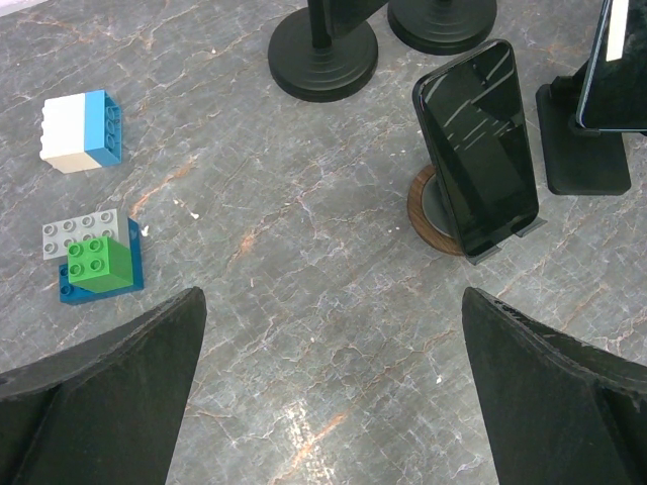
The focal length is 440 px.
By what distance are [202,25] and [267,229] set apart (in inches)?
9.87

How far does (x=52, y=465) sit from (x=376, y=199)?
0.347 meters

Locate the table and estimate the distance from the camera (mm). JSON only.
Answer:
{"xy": [310, 233], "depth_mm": 392}

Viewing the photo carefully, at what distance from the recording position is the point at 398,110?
16.72 inches

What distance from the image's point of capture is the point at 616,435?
6.5cm

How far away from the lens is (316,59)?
43.0 cm

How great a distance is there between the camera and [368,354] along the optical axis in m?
0.356

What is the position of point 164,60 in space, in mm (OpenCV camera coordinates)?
(-168, -193, 466)

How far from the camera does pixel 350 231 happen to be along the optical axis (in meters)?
0.390

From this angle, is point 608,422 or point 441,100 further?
point 441,100

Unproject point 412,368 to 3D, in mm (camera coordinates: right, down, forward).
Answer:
(72, 101, 350)

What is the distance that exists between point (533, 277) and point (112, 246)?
0.347m

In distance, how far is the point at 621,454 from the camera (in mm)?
64

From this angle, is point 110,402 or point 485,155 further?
point 485,155

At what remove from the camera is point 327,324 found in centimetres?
36.6

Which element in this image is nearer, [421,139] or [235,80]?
[421,139]

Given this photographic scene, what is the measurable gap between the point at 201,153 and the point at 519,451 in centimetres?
39.0

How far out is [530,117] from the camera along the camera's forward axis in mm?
411
